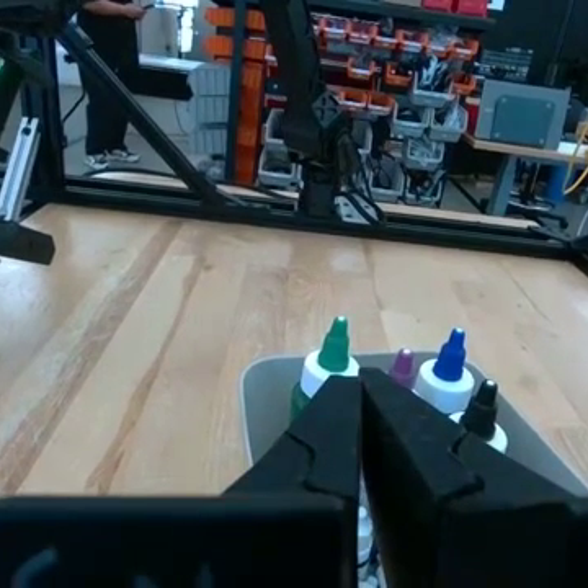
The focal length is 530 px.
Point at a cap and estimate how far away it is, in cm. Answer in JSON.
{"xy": [451, 360], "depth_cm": 26.0}
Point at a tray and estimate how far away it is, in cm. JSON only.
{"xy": [273, 373], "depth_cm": 28.5}
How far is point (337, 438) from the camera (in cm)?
7.3
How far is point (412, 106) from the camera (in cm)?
211.3
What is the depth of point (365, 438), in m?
0.087
